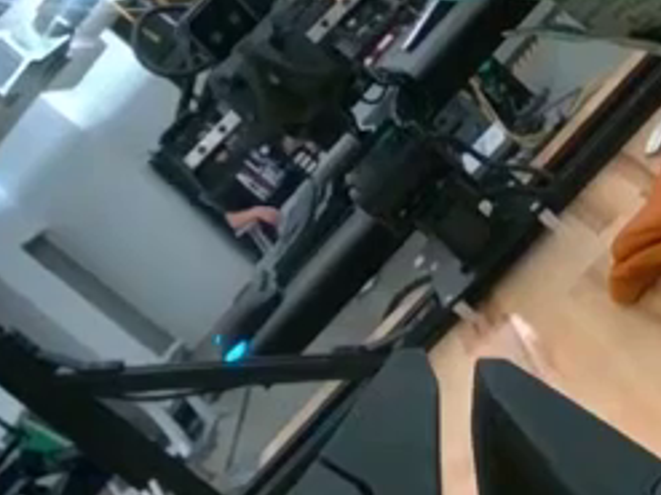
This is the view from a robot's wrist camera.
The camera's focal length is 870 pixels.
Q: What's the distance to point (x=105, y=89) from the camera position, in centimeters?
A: 516.4 cm
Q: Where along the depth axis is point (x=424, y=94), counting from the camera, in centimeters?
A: 106.9 cm
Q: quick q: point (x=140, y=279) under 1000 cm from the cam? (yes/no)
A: yes
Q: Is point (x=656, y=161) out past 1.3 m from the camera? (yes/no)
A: no
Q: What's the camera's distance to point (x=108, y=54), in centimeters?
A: 513.8 cm
